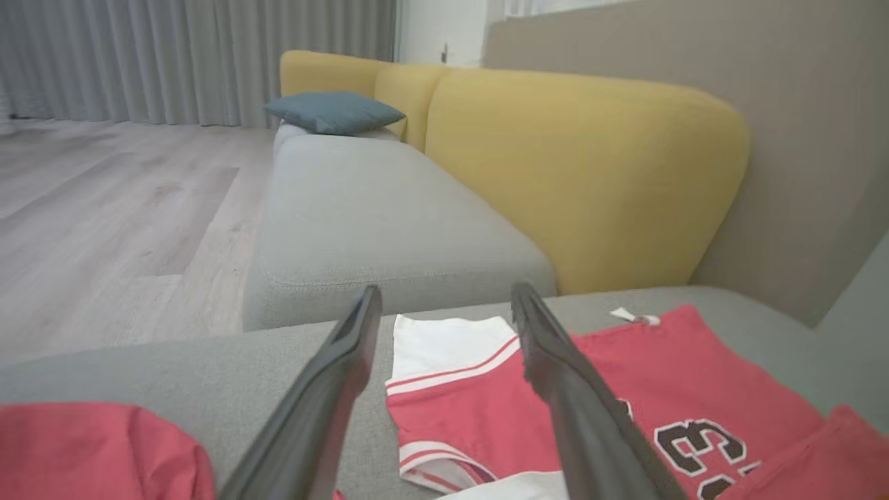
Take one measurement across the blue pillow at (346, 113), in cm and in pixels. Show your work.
Real size ≈ 60.4 cm
Edge pixels: (271, 113), (403, 113)
Size in pixels = 403 - 271 = 132 px
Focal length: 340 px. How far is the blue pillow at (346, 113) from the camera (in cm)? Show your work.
Depth = focal length * real size / size in pixels = 340 * 60.4 / 132 = 155.6 cm
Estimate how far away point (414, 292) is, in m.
0.56
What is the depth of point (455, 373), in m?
0.32
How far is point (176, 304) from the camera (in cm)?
90.3
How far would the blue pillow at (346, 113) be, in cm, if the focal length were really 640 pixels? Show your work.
Depth = focal length * real size / size in pixels = 640 * 60.4 / 132 = 292.8 cm
